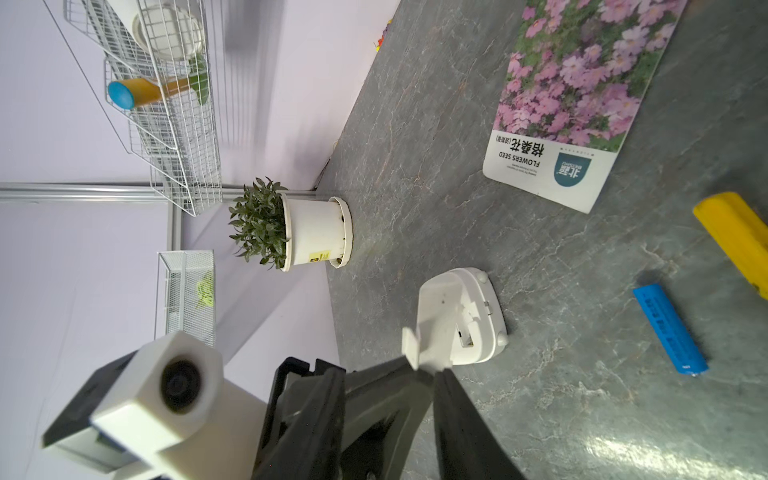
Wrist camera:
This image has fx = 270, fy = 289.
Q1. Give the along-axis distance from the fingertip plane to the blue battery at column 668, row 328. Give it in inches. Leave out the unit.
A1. 2.3

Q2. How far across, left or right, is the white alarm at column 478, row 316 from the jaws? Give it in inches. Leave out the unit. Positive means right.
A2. +3.5

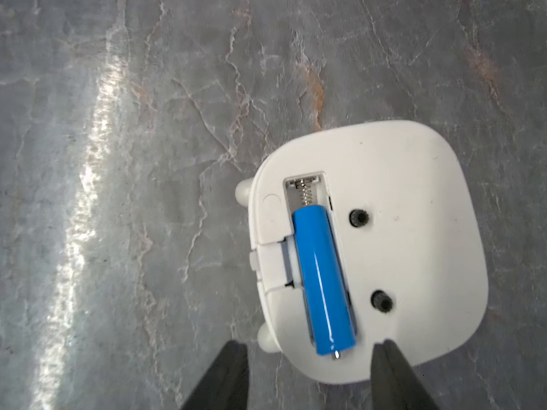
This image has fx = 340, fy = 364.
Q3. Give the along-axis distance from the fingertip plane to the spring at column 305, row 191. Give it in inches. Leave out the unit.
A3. 2.1

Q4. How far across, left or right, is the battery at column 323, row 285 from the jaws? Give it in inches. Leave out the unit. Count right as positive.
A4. +0.2

